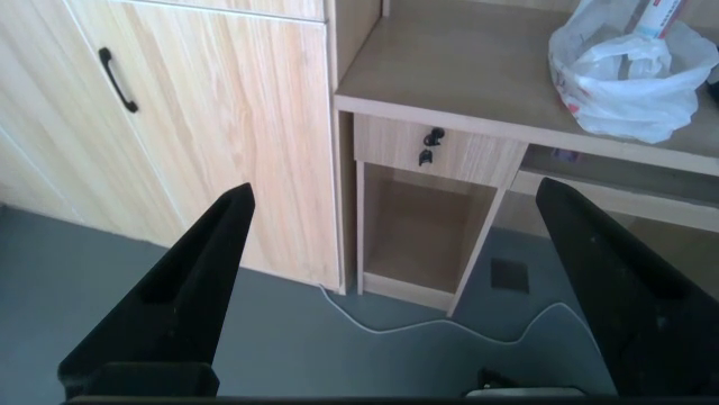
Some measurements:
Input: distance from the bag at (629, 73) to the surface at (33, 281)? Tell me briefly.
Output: It's about 139.2cm.
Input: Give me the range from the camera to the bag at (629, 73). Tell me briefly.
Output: It's about 47.1cm away.
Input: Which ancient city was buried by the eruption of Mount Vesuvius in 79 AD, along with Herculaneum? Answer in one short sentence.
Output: Pompeii was buried by that eruption.
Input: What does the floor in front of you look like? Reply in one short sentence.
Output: The floor is a plain, dark bluish-grey surface.
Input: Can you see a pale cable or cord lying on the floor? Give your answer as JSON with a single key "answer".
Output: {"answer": "yes"}
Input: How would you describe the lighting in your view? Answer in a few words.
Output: Dim, especially under the desk
